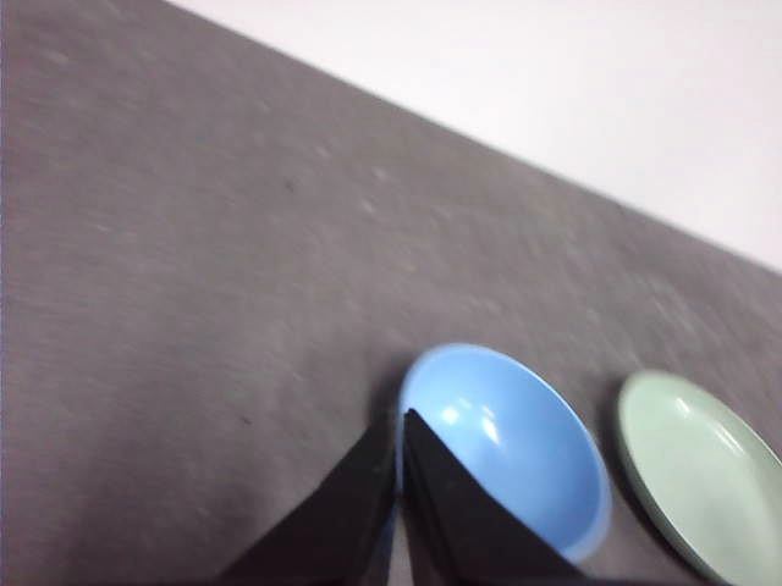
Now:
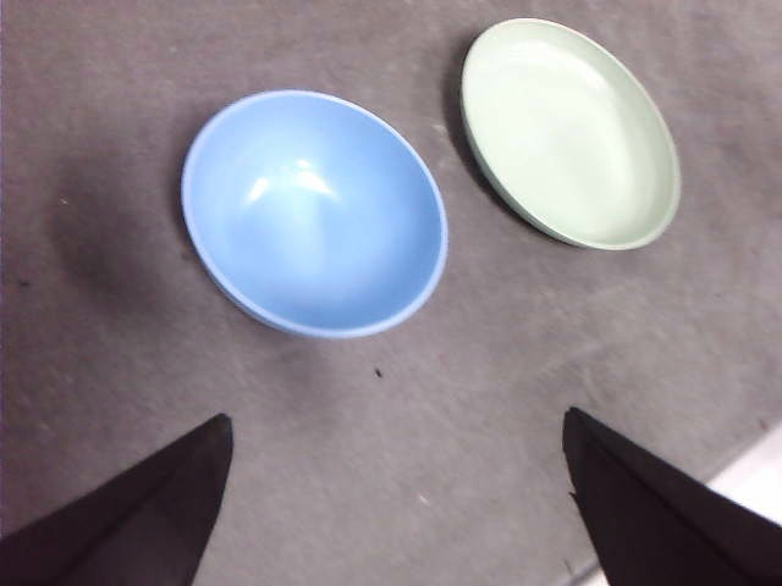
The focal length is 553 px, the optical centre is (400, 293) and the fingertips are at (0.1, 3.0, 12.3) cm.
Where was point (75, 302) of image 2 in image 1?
[276, 450]
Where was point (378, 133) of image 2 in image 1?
[561, 413]
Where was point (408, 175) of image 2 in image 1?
[579, 455]
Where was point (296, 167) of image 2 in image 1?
[481, 412]
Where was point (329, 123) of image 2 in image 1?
[521, 391]
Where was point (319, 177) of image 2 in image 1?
[496, 429]
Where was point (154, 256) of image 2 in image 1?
[344, 440]
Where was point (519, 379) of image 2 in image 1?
out of view
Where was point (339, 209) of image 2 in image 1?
[505, 461]
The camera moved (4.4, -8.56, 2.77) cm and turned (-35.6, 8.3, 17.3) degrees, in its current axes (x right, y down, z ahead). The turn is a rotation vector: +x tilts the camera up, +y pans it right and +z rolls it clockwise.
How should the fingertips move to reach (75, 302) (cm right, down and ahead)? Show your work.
Match in image 1: (276, 450)
Lens distortion: small
Corrected for the turn = (276, 450) rotated by (35.6, -8.3, -17.3) degrees = (188, 144)
Shift in y = 144 - 302 = -158 px
Pixels from centre = 144 - 293 = -149 px
Depth = (focal length * move down - pixels from centre * move ahead) / shift = (553 * (-8.56) - (-149) * 2.77) / (-158) = (-4733.68 - (-412.73)) / (-158) = -4320.95 / (-158) = 27.3 cm
Right of the camera ~ -15.9 cm
Down from the camera ~ 0.4 cm
Offset = (right, down, depth) - fingertips = (-15.9, 0.4, 27.3) - (0.1, 3.0, 12.3) = (-16.0, -2.6, 15.0) cm
Is that point where the fingertips would close? no
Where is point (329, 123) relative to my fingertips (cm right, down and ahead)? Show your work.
Match in image 1: (521, 391)
Lens distortion: small
Corrected for the turn = (521, 391) rotated by (35.6, -8.3, -17.3) degrees = (415, 2)
Shift in y = 2 - 123 = -121 px
Pixels from centre = 2 - 293 = -291 px
Depth = (focal length * move down - pixels from centre * move ahead) / shift = (553 * (-8.56) - (-291) * 2.77) / (-121) = (-4733.68 - (-806.07)) / (-121) = -3927.61 / (-121) = 32.5 cm
Right of the camera = (x - centre x) * depth / focal length = (329 - 400) * 32.5 / 553 = -4.2 cm
Down from the camera = (y - centre y) * depth / focal length = (123 - 293) * 32.5 / 553 = -10.0 cm
Offset = (right, down, depth) - fingertips = (-4.2, -10.0, 32.5) - (0.1, 3.0, 12.3) = (-4.3, -13.0, 20.2) cm
Is that point where the fingertips would close? no
